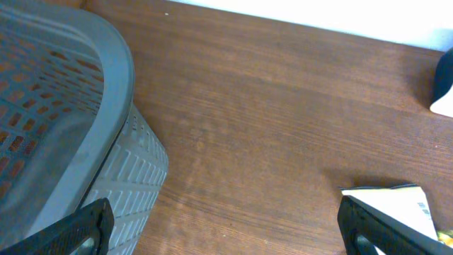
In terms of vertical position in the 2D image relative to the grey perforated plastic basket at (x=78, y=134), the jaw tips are further down.
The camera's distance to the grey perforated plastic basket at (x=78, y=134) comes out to 0.41 m.
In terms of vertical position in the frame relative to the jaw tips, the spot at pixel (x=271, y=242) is further down.
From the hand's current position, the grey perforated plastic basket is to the left.
